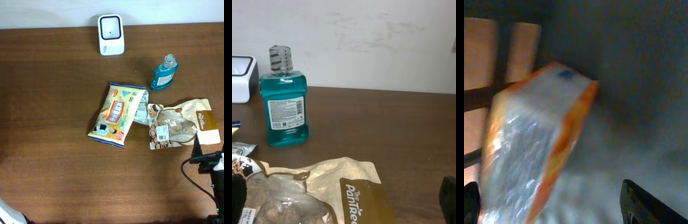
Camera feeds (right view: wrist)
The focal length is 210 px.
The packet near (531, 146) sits 34 millimeters from the gripper's fingertips.
